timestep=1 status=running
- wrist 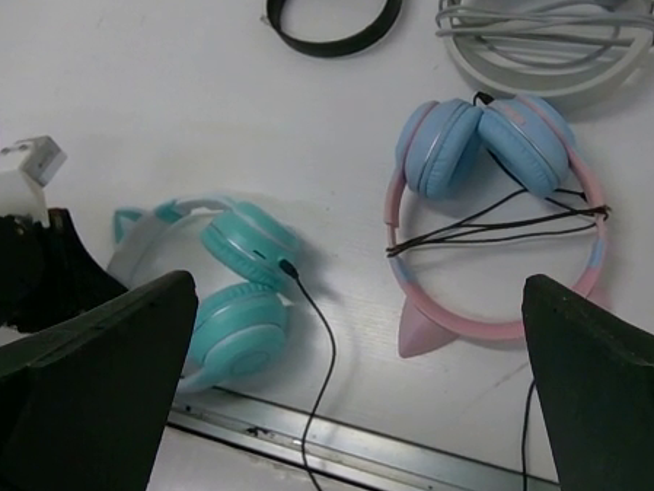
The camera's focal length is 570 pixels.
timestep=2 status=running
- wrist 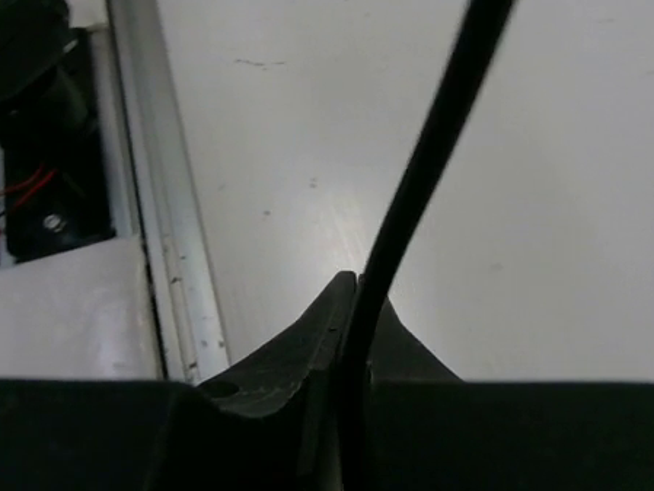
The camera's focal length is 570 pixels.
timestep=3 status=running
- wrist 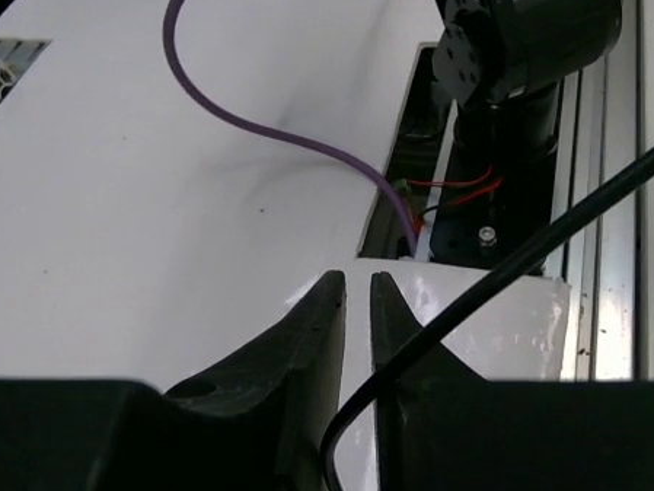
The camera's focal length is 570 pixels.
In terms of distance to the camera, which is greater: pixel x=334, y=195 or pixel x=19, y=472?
pixel x=334, y=195

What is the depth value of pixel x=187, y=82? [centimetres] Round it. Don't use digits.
thirty-seven centimetres

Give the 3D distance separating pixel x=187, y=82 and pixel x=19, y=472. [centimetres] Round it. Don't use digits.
thirty-six centimetres

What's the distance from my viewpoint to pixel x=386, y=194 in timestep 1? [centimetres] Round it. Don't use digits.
forty-eight centimetres

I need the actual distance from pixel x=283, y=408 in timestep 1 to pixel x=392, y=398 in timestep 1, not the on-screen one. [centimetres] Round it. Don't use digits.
ten centimetres

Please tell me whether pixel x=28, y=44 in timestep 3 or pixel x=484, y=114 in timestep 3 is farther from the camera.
pixel x=28, y=44 in timestep 3

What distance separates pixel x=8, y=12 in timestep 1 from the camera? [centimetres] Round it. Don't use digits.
seventy-eight centimetres

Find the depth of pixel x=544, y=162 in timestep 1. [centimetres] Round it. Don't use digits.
forty-two centimetres

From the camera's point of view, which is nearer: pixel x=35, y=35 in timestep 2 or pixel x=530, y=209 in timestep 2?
pixel x=35, y=35 in timestep 2

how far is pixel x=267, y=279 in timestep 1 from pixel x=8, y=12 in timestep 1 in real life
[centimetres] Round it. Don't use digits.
fifty-nine centimetres

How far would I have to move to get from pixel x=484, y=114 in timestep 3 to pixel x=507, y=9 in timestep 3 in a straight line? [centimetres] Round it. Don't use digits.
nine centimetres

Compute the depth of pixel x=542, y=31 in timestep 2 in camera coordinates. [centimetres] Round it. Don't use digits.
forty-seven centimetres

